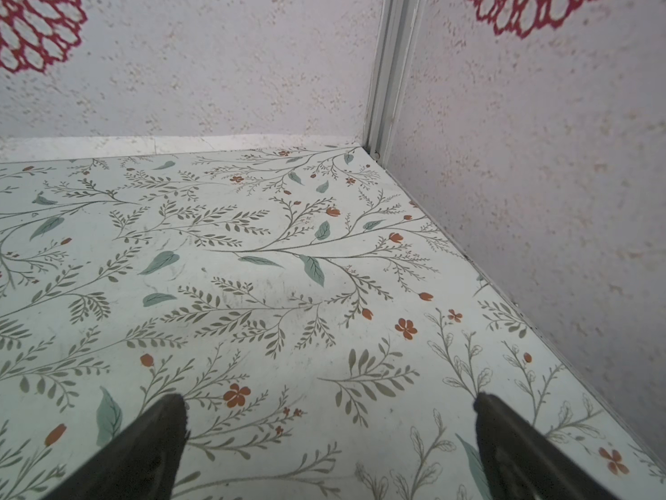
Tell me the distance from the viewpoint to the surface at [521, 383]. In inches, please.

The surface at [521, 383] sits about 8.4 inches away.

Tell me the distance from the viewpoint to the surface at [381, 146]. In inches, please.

The surface at [381, 146] sits about 20.1 inches away.

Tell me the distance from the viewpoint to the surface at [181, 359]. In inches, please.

The surface at [181, 359] sits about 7.9 inches away.

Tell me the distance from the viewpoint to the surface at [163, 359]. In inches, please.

The surface at [163, 359] sits about 7.8 inches away.

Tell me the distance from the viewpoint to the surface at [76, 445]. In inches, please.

The surface at [76, 445] sits about 6.3 inches away.

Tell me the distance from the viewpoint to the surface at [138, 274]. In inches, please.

The surface at [138, 274] sits about 9.7 inches away.

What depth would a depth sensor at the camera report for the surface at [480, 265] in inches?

Close to 14.5 inches.

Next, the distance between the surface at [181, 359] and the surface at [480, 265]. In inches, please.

Best guess: 13.0 inches.

